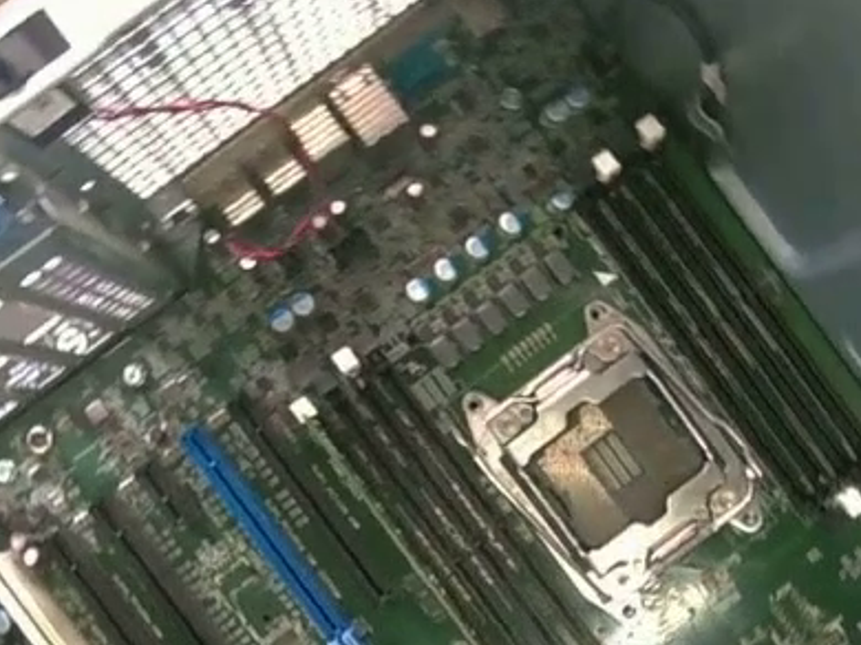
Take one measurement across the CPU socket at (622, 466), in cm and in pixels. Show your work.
Real size ≈ 8.3 cm
Edge pixels: (546, 372), (689, 549)
Apparent size = √((689 − 546)² + (549 − 372)²) = 228 px
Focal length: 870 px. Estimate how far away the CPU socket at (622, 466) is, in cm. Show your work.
Depth = focal length × real size / apparent size = 870 × 8.3 / 228 = 31.7 cm
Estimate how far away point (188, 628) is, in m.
0.307
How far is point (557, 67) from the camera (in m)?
0.321
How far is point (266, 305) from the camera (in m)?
0.317
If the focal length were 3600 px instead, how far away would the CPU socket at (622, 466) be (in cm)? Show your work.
Depth = focal length × real size / apparent size = 3600 × 8.3 / 228 = 131.1 cm
